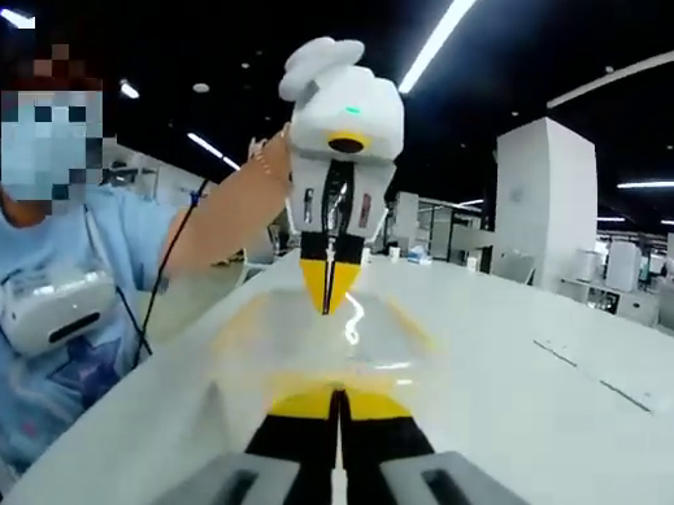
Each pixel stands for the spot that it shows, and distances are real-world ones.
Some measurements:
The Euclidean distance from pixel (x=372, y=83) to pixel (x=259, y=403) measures 261 millimetres.
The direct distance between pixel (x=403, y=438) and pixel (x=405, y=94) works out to 3568 millimetres.
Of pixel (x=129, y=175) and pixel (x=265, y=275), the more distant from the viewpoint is pixel (x=129, y=175).
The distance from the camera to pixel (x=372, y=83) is 153 millimetres.
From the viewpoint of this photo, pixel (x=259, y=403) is 203 millimetres away.
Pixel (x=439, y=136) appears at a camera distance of 3863 millimetres.
